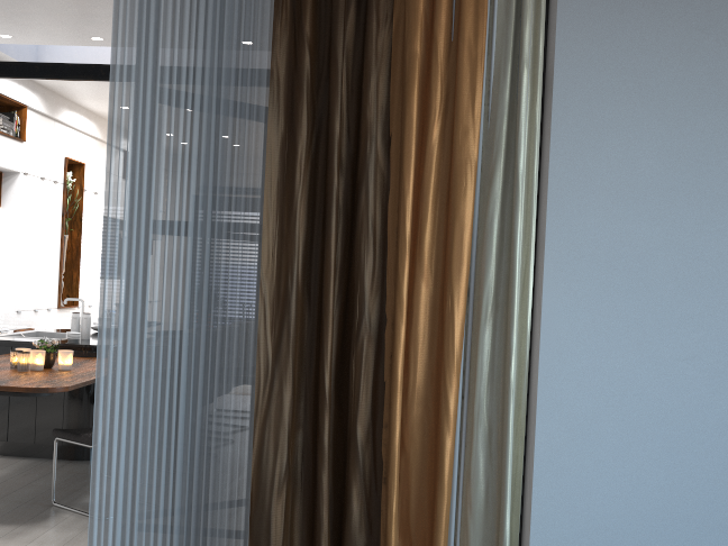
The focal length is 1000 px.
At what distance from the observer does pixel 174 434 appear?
3085 mm

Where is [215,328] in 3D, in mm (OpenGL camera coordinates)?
(-467, -174, -3103)

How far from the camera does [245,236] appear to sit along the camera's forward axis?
10.2 feet

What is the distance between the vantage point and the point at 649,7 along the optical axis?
3074 millimetres

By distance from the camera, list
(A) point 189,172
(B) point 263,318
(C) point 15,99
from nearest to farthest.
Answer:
(B) point 263,318 < (A) point 189,172 < (C) point 15,99

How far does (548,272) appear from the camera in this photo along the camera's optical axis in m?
3.08

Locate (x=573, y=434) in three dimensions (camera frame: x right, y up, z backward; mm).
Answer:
(639, -493, -3074)

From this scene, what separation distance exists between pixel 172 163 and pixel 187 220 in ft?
0.61

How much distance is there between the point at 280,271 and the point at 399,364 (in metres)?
0.45

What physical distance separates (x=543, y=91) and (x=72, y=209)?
367 inches

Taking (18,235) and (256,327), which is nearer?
(256,327)

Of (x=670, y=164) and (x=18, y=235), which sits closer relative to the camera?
(x=670, y=164)

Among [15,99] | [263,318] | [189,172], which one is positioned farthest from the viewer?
[15,99]

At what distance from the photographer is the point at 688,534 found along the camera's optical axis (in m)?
3.05

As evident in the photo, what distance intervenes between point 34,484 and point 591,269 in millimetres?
4654

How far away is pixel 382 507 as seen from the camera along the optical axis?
3.00 m

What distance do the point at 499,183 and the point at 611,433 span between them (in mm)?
834

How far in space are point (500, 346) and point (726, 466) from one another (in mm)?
773

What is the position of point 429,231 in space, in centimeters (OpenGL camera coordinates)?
(20, 12, -301)

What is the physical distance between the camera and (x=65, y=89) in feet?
34.8

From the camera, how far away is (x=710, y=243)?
10.0ft

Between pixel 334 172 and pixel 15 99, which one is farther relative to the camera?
pixel 15 99

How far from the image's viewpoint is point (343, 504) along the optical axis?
9.81 ft
